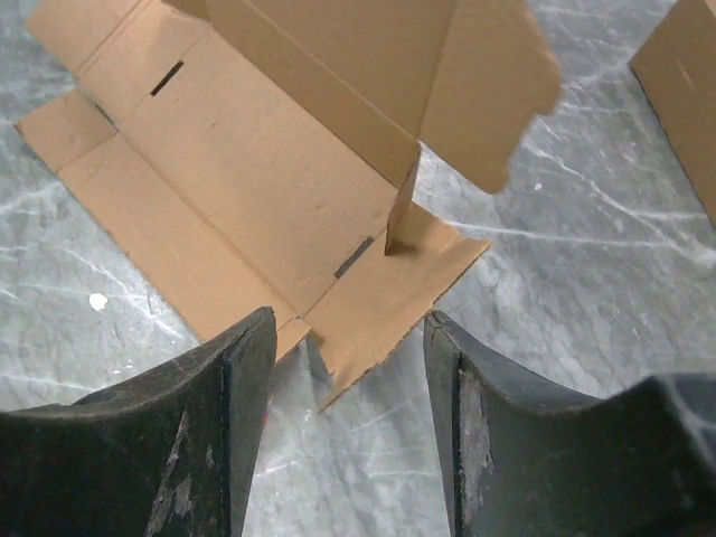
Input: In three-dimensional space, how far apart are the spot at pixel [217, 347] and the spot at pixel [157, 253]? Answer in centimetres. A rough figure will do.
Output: Roughly 18 centimetres.
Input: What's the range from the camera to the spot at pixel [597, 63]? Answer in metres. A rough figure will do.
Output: It's 0.31 metres away.
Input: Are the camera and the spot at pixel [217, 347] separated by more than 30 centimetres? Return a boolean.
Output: False
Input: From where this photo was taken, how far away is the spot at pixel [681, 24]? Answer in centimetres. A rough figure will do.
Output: About 26 centimetres from the camera.
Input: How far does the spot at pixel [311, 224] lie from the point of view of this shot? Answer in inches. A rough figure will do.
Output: Its depth is about 10 inches.
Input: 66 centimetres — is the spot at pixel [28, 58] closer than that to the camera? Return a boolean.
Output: True
